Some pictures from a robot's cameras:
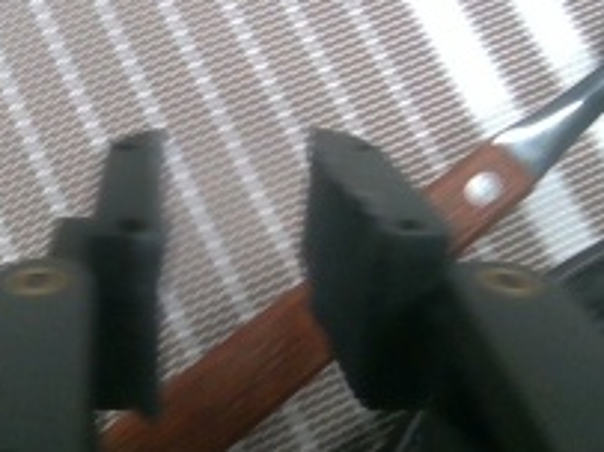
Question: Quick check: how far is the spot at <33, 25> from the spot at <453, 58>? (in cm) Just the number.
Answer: 9.1

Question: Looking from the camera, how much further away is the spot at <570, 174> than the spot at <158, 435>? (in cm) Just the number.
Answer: 5.1

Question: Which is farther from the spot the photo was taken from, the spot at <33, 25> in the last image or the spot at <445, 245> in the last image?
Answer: spot at <33, 25> in the last image

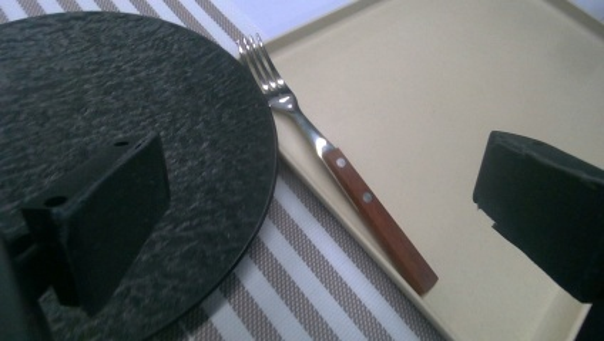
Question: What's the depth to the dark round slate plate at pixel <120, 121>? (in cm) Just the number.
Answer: 18.8

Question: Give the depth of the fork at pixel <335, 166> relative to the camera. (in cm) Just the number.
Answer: 19.5

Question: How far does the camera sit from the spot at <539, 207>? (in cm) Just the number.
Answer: 7.2

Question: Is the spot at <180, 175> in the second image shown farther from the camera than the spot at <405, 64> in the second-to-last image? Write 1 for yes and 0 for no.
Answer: 1

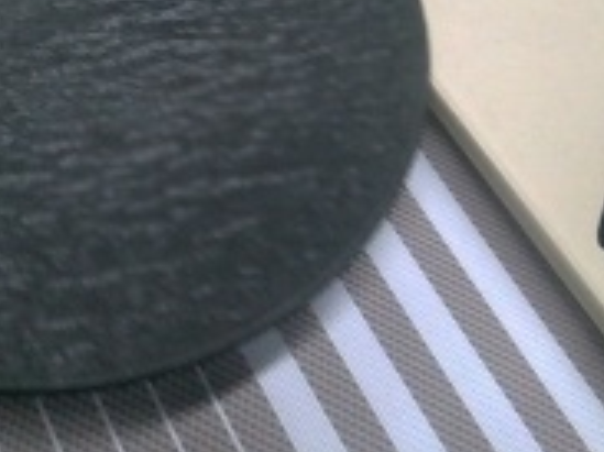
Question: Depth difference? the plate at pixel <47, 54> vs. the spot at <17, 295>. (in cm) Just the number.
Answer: 3.2

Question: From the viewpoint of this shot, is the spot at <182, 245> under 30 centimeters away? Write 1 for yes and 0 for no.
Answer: 1

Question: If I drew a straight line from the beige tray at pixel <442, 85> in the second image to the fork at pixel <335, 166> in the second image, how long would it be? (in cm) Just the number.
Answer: 13.8

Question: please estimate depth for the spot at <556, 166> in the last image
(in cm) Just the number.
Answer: 22.7

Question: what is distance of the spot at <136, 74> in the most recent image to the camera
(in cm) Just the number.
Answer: 19.8

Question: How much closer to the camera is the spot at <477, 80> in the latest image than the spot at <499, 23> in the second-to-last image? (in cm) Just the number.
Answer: 8.9

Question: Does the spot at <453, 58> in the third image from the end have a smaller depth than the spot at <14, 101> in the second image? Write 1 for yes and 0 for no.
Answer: 1

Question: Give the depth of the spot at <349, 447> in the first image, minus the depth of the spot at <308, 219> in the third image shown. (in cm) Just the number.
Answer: -6.1

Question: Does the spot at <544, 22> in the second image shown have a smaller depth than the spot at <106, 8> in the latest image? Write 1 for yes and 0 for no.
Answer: 0

